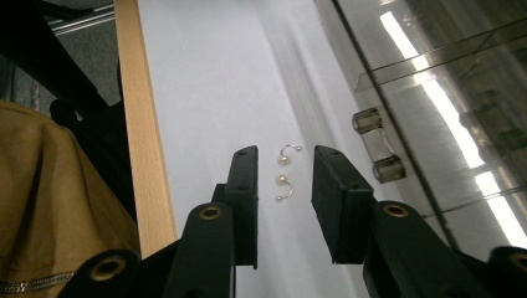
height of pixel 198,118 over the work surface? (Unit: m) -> around 0.000 meters
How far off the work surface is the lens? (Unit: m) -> around 0.167 meters
